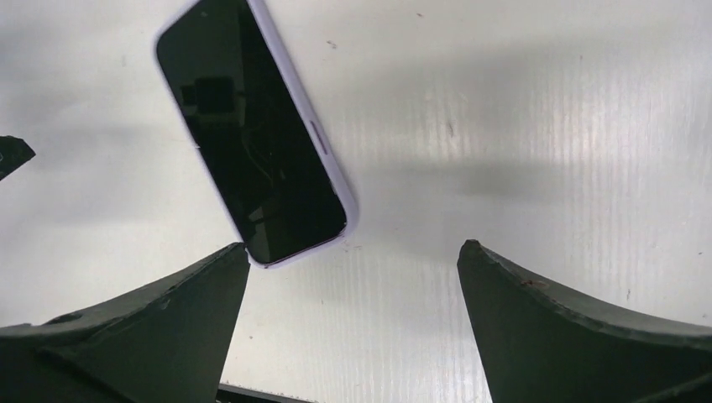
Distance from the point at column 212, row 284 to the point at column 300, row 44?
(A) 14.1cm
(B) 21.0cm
A
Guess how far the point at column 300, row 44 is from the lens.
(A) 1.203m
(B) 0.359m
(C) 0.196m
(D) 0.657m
C
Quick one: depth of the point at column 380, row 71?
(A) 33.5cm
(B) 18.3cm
B
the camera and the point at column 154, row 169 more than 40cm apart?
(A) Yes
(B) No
B
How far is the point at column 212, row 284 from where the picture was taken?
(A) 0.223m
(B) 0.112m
B
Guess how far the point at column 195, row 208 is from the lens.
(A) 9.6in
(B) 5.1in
A
